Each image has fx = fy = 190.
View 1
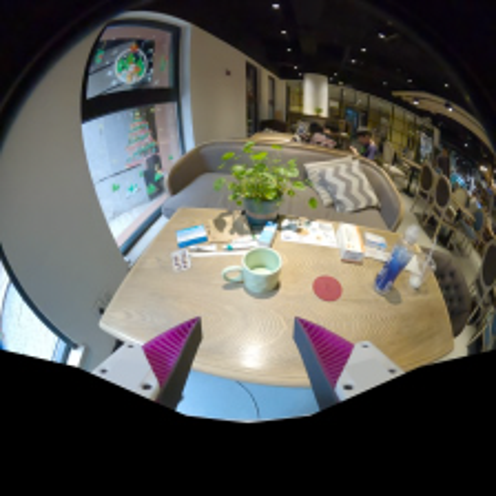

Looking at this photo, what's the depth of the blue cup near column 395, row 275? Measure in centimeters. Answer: 42.8 cm
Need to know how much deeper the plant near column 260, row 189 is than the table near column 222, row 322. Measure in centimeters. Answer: 17.3 cm
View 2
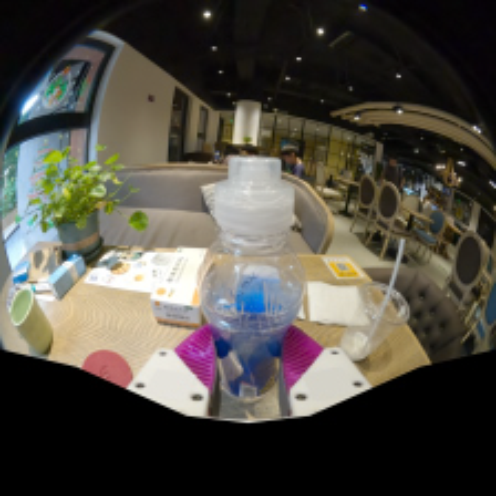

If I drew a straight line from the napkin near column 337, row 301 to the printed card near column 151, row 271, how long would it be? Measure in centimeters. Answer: 40.0 cm
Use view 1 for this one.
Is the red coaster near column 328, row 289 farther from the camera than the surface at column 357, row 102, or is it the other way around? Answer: the surface at column 357, row 102
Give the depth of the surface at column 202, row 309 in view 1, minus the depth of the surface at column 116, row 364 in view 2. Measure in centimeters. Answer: 29.0 cm
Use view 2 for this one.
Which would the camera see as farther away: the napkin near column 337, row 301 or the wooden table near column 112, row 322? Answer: the napkin
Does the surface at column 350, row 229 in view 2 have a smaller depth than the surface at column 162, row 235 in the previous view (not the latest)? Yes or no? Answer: no
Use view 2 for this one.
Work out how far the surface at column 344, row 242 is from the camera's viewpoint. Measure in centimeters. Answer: 245.9 cm
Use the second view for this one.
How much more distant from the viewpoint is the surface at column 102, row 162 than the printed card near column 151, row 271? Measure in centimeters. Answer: 94.3 cm
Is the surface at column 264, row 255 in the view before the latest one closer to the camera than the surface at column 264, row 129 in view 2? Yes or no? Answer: yes
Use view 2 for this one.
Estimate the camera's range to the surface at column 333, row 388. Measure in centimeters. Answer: 6.2 cm
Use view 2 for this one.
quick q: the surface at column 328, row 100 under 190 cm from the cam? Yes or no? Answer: no
